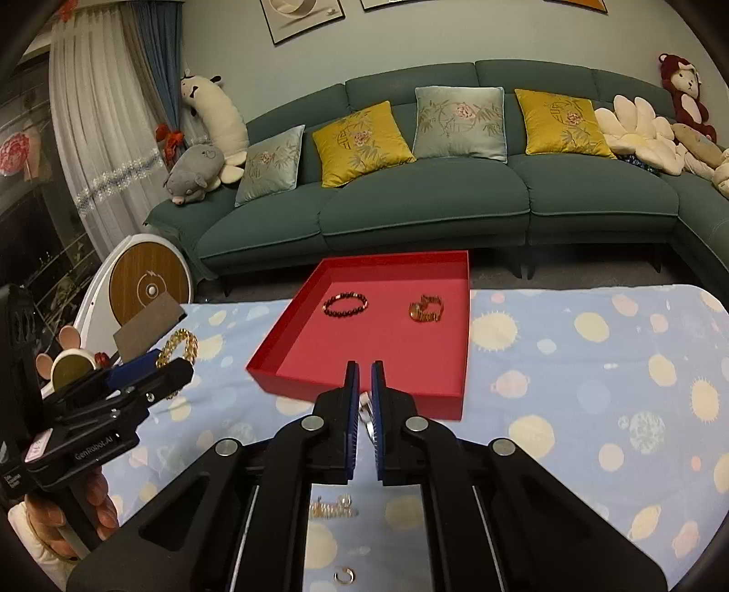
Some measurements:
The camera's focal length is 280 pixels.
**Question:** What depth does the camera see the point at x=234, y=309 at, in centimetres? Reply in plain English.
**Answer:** The point at x=234, y=309 sits 50.8cm from the camera.

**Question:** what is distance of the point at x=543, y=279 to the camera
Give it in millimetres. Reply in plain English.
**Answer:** Relative to the camera, the point at x=543, y=279 sits at a depth of 898mm.

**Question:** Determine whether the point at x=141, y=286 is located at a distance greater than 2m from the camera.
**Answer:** no

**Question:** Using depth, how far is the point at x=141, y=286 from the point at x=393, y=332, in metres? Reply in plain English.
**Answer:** A straight line from the point at x=141, y=286 to the point at x=393, y=332 would be 1.179m long.

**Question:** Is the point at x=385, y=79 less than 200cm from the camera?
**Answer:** yes

